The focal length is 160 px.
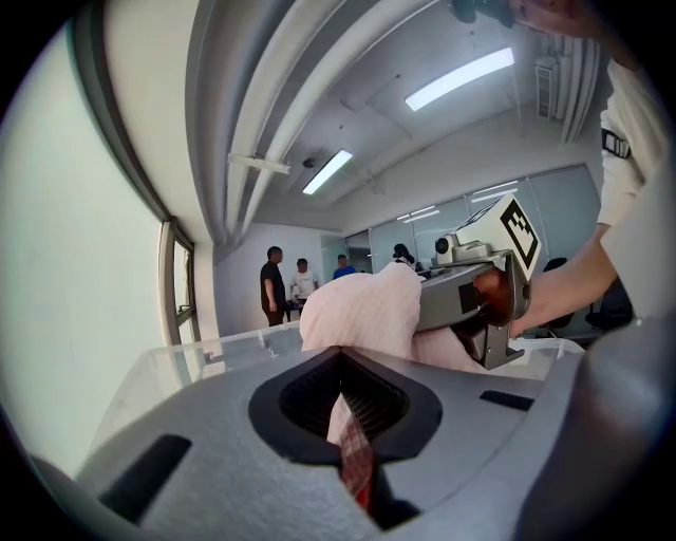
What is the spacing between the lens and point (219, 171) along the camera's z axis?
89.2cm

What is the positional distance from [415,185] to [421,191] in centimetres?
19.4

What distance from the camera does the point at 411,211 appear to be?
2.858m

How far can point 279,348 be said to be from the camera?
40.2cm

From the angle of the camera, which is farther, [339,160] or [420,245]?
[420,245]

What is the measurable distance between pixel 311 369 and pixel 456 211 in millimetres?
3144

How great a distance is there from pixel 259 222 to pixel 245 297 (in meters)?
1.631

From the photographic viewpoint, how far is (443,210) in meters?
2.439

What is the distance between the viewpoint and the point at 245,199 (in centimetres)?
296.1

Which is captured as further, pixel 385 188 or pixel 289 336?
pixel 385 188

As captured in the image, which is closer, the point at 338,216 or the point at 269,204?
the point at 269,204

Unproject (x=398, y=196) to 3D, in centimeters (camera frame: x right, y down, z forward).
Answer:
(122.9, -152.4, 300.1)

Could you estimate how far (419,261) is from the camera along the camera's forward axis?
2888mm

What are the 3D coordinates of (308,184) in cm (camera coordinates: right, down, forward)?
(-52.0, -148.1, 254.1)

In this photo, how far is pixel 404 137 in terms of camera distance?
2.135m

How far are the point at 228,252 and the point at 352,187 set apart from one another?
3.033m

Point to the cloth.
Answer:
(354, 465)

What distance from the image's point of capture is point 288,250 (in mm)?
3506
